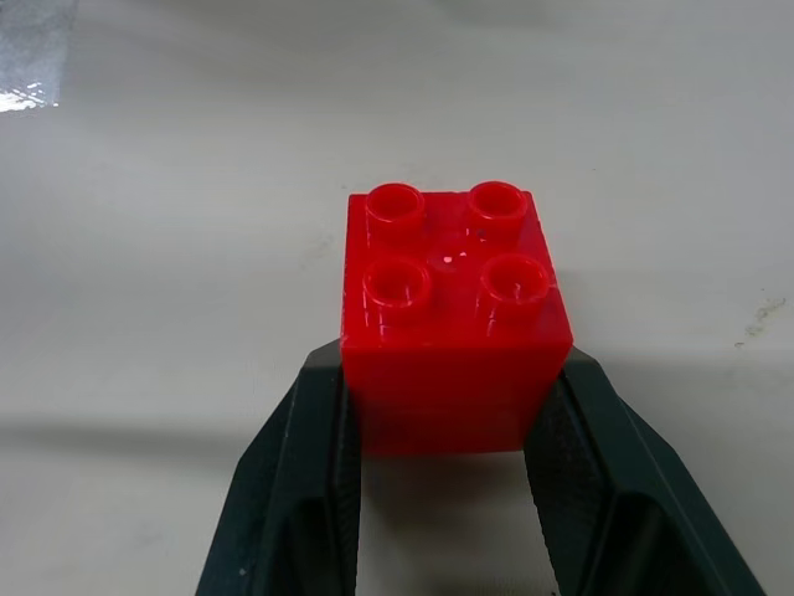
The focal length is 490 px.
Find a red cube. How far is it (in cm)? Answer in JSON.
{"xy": [455, 329], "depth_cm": 6.6}
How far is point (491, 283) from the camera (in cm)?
6.7
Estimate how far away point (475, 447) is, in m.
0.081
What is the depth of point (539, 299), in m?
0.063
